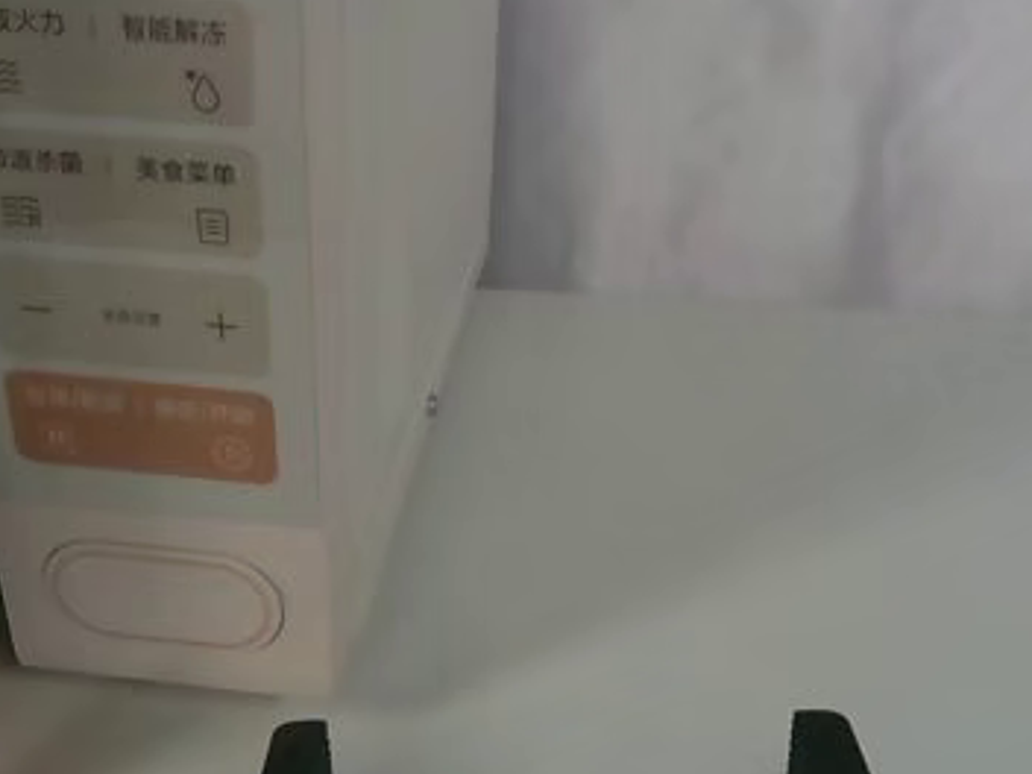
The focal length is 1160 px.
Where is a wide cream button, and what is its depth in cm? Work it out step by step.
Pixel: (162, 608)
Edge pixels: (49, 581), (282, 608)
Size in the image = √((282 - 49)² + (608 - 581)²) = 235 px
Physical size ≈ 5.5 cm
Depth = focal length · physical size / size in the image = 1160 · 5.5 / 235 = 27.1 cm
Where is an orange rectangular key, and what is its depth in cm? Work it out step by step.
Pixel: (145, 426)
Edge pixels: (9, 414), (275, 439)
Size in the image = √((275 - 9)² + (439 - 414)²) = 267 px
Physical size ≈ 5.8 cm
Depth = focal length · physical size / size in the image = 1160 · 5.8 / 267 = 25.2 cm
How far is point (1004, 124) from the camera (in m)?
0.554
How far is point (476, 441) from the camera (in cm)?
41.2
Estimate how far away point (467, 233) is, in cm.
44.3
